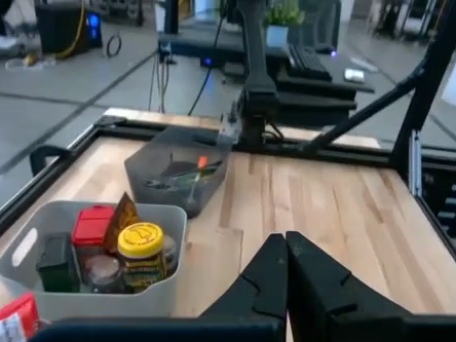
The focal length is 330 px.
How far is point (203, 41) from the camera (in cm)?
116.9
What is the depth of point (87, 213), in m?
0.43
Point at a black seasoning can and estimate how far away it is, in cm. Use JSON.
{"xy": [104, 275], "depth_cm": 38.0}
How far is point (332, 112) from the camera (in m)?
1.23
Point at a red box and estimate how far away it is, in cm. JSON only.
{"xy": [96, 216], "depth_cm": 42.7}
